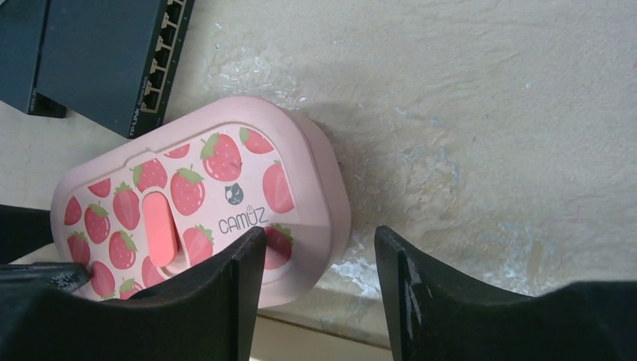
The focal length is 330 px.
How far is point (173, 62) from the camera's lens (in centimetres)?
22.0

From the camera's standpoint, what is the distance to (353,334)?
7.65 inches

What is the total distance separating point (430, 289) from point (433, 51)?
0.440 feet

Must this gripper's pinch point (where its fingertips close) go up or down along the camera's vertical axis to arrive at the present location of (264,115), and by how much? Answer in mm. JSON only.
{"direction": "up", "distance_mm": 57}

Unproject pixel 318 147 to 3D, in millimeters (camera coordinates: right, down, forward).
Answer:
(-3, -18, 157)

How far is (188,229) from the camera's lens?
165 mm

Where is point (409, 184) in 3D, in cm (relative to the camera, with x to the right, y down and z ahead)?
(4.6, 0.0, 17.7)

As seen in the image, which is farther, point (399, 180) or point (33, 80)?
point (33, 80)

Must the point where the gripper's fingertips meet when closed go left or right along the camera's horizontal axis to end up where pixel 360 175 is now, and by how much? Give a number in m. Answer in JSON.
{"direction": "right", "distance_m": 0.022}

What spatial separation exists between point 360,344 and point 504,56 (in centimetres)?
17.3

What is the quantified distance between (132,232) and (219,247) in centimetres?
6.0

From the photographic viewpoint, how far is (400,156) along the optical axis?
0.177 m

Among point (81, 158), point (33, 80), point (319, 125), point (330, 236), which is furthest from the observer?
point (81, 158)

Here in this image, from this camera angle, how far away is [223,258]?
10.3 centimetres

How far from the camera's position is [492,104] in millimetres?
160

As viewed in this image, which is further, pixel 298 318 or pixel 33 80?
pixel 33 80

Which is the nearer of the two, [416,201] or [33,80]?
[416,201]

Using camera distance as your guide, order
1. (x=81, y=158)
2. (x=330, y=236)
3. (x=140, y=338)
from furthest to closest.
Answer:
(x=81, y=158) → (x=330, y=236) → (x=140, y=338)

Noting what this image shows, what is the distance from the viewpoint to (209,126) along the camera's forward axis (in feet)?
0.504

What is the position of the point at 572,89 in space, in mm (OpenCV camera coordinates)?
(114, -44, 149)

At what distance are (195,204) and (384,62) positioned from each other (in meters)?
0.124

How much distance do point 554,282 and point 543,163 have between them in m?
0.058

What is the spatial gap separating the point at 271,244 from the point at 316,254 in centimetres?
2.1

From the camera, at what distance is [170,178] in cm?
16.6

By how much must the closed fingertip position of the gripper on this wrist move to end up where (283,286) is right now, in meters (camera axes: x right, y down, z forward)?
(-0.017, 0.020, 0.001)

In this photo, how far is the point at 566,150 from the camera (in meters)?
0.151

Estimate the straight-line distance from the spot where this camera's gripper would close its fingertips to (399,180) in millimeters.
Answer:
60
